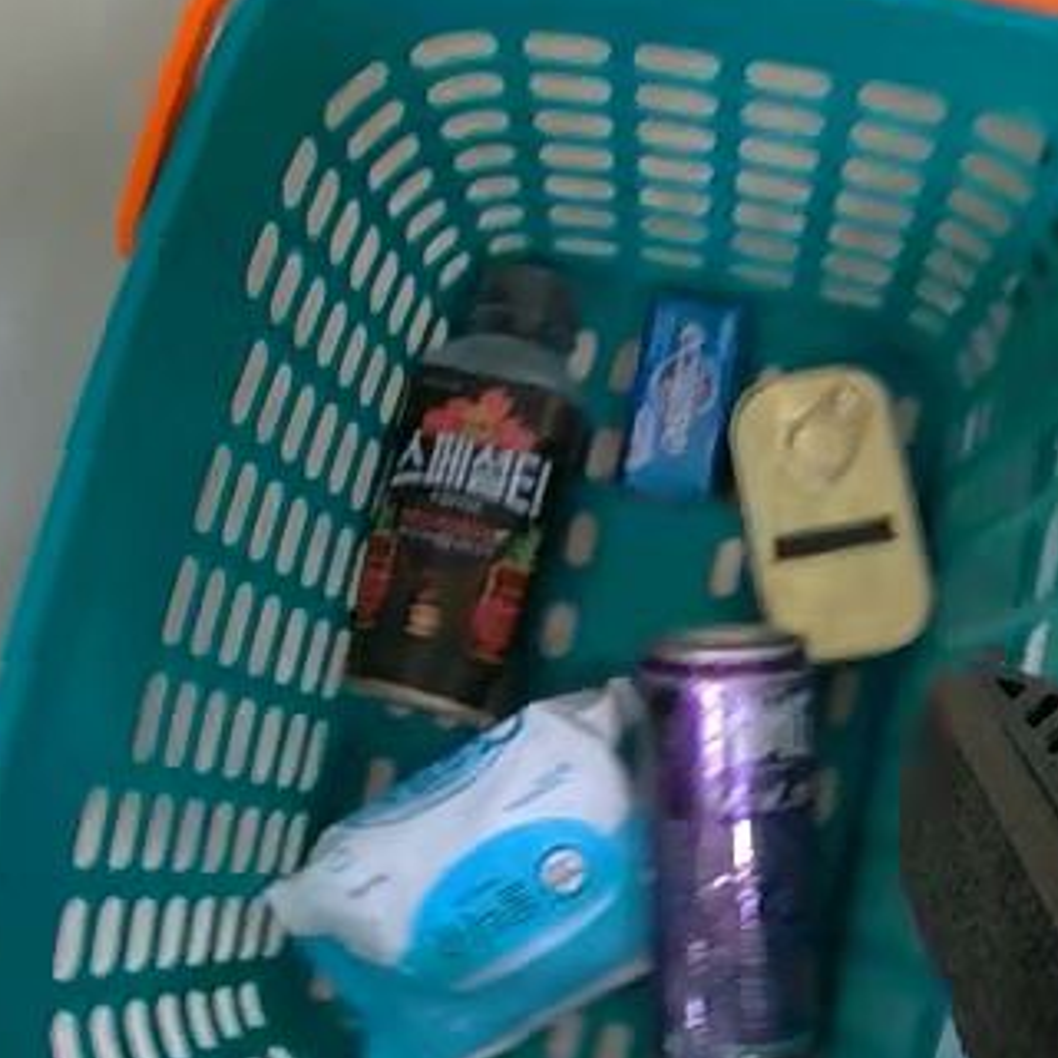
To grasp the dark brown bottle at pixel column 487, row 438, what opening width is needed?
0.060 metres
